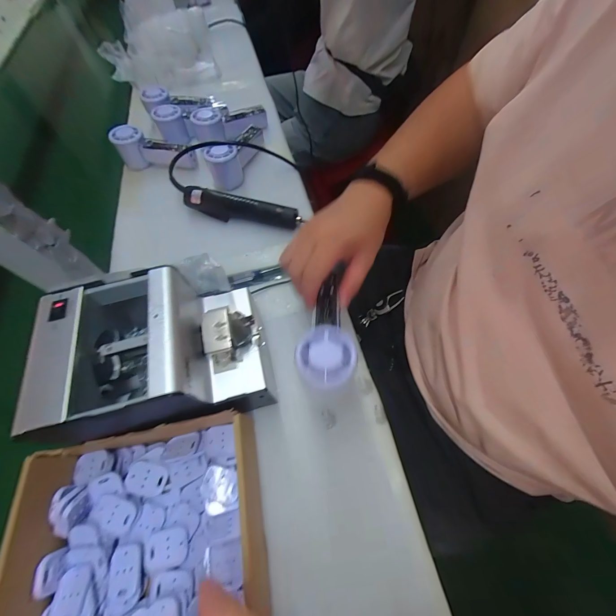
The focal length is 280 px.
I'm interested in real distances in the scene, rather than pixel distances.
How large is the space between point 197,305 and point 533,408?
0.339 metres

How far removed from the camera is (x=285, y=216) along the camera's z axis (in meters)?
0.448

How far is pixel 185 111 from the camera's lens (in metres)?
0.571

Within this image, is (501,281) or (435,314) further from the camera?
(435,314)

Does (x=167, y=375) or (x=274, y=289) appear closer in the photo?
(x=167, y=375)

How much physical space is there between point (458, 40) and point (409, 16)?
42.4 cm

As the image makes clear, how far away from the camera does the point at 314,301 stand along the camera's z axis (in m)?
0.300

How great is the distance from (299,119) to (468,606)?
5.793ft

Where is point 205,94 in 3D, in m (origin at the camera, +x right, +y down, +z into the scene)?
(-0.276, -0.575, 0.751)

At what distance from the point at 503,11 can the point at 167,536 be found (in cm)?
156.8

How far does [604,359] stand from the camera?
179 mm

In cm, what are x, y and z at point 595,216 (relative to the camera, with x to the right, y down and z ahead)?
(18.3, -5.8, 17.7)

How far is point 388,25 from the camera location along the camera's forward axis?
59.6cm

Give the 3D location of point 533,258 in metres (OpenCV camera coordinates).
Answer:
(0.177, -0.039, 0.219)

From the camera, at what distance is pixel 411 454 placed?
459 millimetres

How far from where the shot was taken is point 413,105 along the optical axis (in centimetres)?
91.3

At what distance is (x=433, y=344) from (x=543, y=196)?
17.3 centimetres

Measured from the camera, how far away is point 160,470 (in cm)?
29.7

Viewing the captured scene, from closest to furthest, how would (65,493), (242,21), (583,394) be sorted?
(583,394), (65,493), (242,21)

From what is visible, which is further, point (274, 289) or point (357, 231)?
point (274, 289)

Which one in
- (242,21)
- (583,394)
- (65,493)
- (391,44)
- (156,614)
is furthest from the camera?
(242,21)

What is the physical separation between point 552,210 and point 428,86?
3.336ft

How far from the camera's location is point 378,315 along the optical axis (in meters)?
0.447
